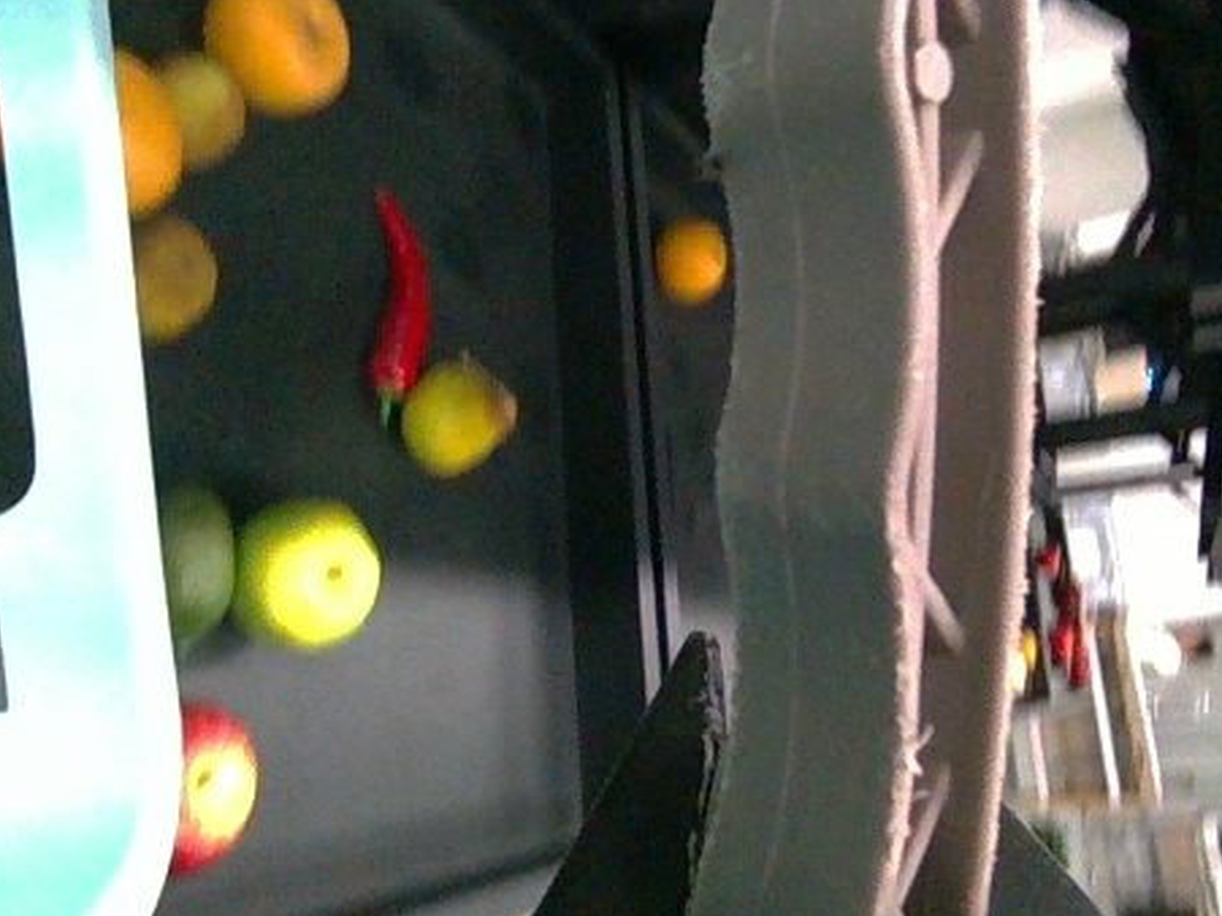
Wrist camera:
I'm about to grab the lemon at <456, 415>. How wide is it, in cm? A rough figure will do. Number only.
8
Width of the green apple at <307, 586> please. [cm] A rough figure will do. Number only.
8
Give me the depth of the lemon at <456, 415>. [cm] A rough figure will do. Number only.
76
